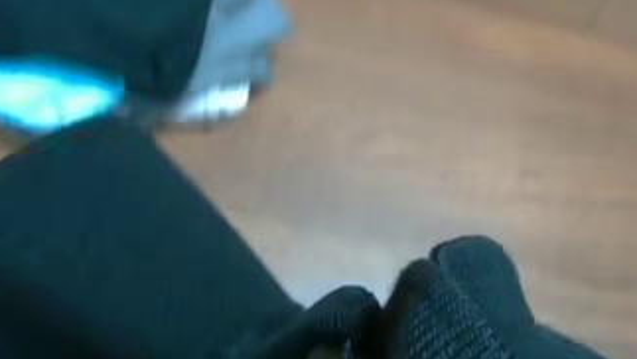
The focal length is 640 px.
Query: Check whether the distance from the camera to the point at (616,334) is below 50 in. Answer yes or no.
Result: Yes
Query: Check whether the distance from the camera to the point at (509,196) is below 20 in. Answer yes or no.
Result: No
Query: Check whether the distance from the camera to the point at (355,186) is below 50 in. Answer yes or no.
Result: Yes
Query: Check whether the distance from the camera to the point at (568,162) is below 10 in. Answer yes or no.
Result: No
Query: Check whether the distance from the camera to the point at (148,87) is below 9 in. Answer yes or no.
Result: No
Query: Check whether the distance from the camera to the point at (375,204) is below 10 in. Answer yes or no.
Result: No
